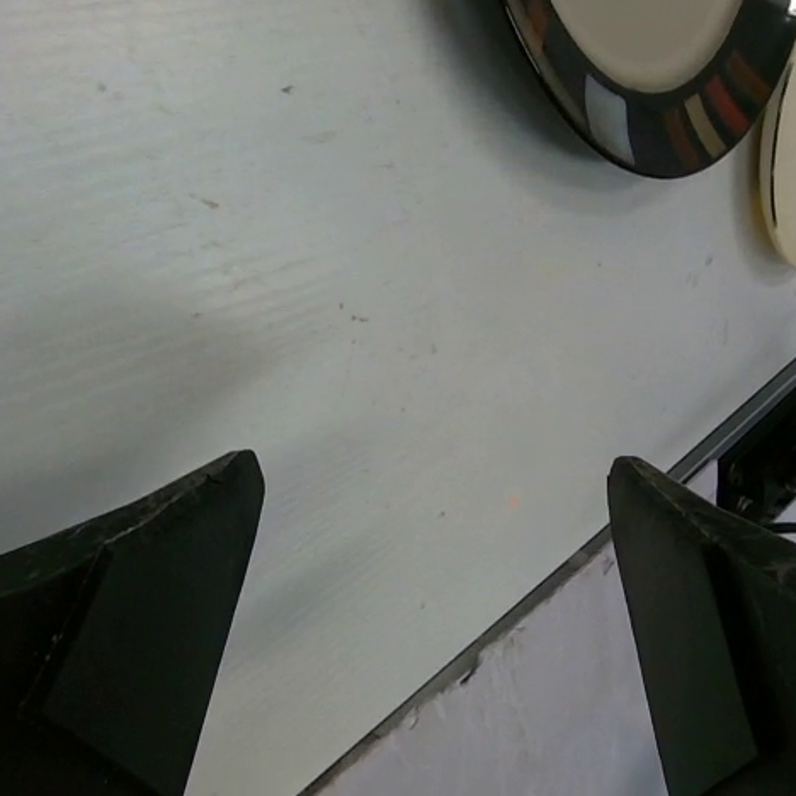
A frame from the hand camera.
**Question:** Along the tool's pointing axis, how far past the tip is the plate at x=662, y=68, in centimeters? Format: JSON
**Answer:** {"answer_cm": 19.2}

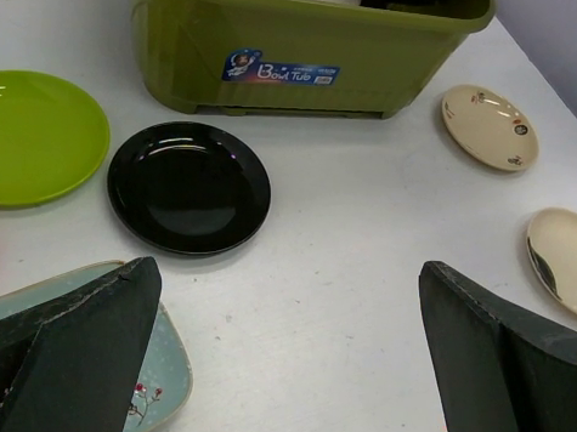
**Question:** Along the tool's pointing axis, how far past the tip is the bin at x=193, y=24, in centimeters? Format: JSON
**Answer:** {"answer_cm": 29.9}

